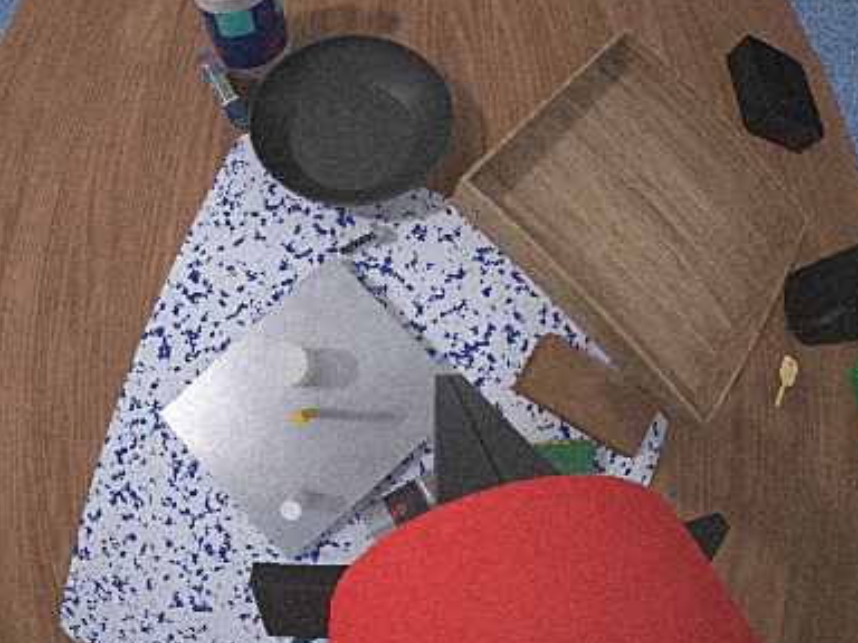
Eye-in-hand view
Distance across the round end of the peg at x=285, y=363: 2.6 cm
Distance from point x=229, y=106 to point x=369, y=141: 11.1 cm
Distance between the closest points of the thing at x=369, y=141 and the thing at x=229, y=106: 1.2 cm
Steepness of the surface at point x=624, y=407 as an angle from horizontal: 0°
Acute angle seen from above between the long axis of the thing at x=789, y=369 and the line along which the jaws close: 54°
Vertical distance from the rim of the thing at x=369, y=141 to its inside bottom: 3.4 cm
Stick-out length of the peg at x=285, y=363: 3.6 cm
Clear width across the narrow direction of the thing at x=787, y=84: 9.7 cm
